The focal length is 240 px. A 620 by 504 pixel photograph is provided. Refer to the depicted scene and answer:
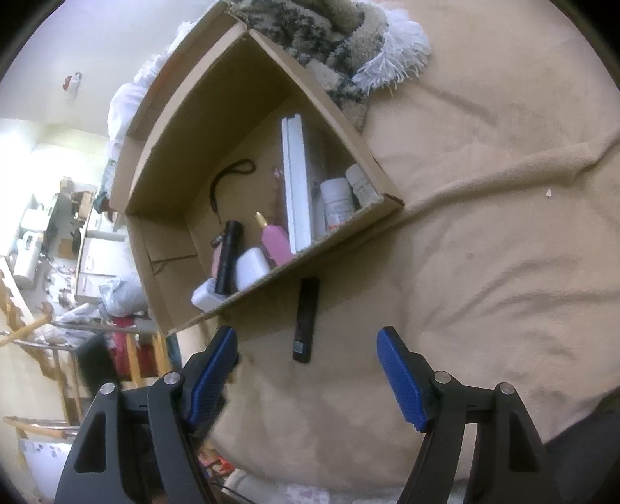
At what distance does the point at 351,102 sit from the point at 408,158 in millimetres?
81

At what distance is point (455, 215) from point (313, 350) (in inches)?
6.52

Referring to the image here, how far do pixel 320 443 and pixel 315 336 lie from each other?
11.4cm

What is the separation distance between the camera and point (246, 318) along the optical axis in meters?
0.27

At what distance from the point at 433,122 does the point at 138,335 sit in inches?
73.95

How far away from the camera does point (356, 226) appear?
0.14 metres

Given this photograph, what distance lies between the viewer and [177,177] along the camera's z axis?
265 millimetres

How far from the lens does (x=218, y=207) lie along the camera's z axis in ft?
0.98

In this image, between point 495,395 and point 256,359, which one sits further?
point 256,359

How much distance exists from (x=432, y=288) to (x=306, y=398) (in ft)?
0.51

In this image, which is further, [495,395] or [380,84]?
[380,84]

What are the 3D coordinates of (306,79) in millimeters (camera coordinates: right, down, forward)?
(-2, -114, 129)

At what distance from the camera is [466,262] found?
0.465ft

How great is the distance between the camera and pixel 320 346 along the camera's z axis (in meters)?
0.20

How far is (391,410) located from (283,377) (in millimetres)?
117

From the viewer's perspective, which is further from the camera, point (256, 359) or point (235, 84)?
point (256, 359)

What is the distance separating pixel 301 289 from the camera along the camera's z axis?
22.3cm

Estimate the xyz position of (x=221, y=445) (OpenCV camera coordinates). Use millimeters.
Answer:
(-145, 310, 276)

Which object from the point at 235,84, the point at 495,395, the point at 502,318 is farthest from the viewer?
the point at 235,84

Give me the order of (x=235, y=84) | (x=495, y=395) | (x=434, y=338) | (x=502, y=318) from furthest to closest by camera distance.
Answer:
(x=235, y=84), (x=434, y=338), (x=502, y=318), (x=495, y=395)

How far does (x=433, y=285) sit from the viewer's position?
155 mm

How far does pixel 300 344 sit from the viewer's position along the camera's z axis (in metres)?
0.21

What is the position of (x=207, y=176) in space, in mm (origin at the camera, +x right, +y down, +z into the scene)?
(-142, -106, 301)
